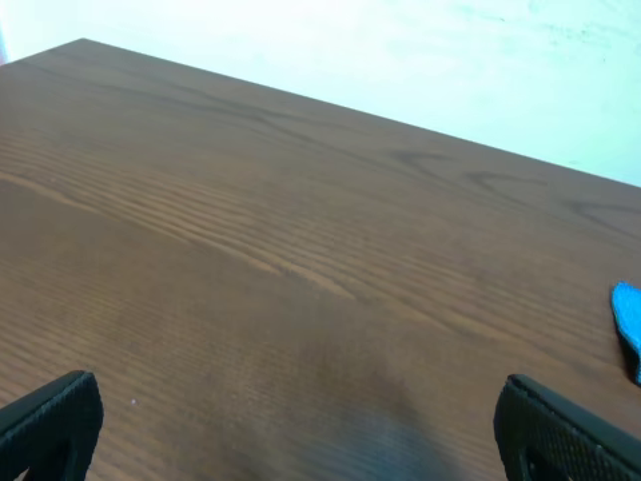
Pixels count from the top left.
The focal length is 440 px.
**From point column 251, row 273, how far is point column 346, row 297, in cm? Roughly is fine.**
About 7 cm.

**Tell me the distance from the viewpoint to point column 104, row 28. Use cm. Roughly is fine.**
Estimated at 65 cm.

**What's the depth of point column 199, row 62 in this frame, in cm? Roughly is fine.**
Looks like 65 cm.

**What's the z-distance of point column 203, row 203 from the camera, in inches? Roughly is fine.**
15 in.

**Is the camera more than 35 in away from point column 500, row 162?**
no

